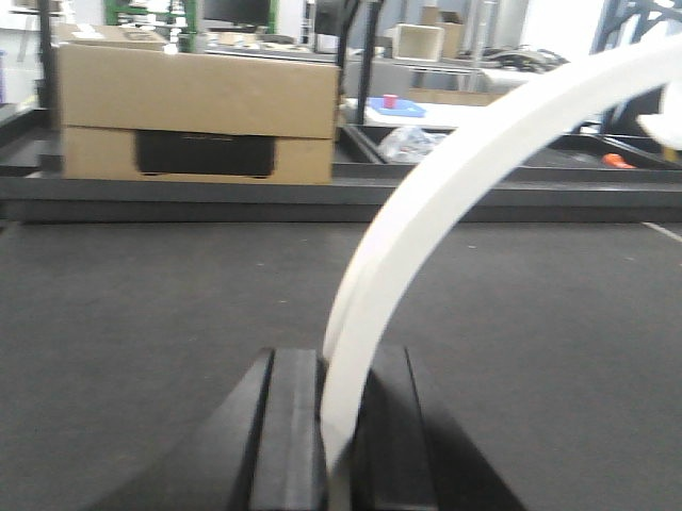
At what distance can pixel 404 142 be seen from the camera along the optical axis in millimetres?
1761

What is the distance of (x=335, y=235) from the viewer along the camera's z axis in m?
0.95

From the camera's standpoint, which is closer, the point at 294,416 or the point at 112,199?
the point at 294,416

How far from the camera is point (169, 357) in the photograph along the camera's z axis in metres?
0.60

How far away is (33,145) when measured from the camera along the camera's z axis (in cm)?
140.2

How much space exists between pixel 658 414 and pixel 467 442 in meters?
0.64

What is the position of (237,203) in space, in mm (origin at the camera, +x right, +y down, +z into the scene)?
(-166, -50, 941)

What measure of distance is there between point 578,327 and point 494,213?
0.36m

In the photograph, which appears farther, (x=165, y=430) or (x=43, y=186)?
(x=43, y=186)

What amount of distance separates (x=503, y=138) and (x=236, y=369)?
1.807 ft

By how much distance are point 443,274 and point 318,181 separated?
0.29 m

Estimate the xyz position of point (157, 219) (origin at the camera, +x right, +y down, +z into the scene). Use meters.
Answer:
(-0.303, -0.021, 0.926)

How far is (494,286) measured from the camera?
2.745ft

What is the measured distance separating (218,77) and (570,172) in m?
0.89

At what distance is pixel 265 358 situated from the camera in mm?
103

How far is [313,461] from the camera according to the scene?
81 millimetres

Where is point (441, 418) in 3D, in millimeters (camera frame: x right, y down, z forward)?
(18, 30, 86)

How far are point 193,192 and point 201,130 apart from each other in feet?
0.35

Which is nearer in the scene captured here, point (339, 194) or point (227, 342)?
point (227, 342)

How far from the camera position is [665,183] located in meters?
1.38

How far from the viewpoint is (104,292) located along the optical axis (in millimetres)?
713

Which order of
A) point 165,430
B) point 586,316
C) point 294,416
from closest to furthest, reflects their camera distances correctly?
point 294,416 < point 165,430 < point 586,316

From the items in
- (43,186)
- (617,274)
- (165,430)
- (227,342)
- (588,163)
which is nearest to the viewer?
(165,430)
